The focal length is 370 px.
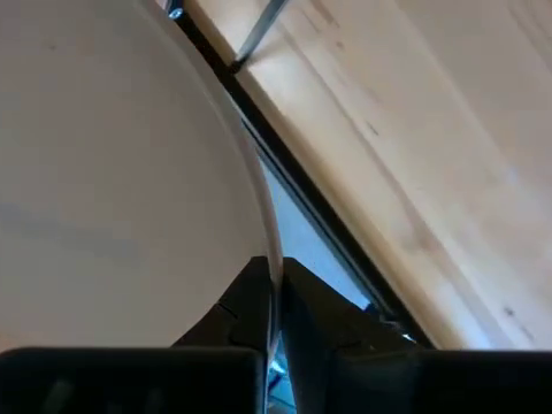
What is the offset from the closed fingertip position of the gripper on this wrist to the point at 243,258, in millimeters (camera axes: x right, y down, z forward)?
(-11, -4, 6)

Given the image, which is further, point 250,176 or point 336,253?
point 336,253

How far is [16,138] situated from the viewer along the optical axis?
13.1 cm

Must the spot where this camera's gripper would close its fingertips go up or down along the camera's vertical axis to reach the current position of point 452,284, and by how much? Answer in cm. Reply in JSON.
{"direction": "down", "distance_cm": 5.3}

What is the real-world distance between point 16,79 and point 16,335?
0.114m

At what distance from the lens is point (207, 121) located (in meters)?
0.107

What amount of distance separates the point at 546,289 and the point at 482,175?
0.344ft

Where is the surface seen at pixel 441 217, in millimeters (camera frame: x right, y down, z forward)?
(139, 9, 328)

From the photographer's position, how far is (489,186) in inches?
11.13

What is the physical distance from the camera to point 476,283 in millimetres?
344

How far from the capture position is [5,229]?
0.146 m

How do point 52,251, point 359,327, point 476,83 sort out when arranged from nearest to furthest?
point 359,327 < point 52,251 < point 476,83

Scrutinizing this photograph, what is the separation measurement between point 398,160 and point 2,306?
29.3cm

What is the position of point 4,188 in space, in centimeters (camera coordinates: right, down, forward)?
(-10.9, -0.8, 14.0)

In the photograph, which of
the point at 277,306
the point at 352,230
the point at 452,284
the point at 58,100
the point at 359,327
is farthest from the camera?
the point at 352,230

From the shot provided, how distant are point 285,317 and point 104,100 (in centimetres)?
9.0

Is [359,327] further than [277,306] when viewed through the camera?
No

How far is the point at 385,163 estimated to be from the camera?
13.18 inches

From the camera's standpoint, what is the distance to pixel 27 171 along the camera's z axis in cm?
13.6

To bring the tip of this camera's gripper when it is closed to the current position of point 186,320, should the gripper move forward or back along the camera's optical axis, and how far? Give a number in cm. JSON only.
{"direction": "forward", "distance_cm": 2.4}

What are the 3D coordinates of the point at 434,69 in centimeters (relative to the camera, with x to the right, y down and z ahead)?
(10.6, -9.2, 26.0)

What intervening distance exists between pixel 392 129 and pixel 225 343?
11.13 inches

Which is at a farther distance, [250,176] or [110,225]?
[110,225]

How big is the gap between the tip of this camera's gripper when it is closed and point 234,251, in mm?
17

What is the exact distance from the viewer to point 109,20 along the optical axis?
10.5 centimetres

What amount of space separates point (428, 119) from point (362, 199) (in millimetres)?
115

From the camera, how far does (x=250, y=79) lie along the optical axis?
39.0cm
